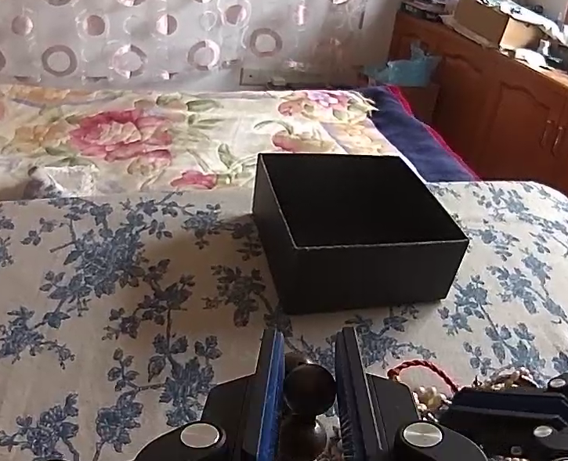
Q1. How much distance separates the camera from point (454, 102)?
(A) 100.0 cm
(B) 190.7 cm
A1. B

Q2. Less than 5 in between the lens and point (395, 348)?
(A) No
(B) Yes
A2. A

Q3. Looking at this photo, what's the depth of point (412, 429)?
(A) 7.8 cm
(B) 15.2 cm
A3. A

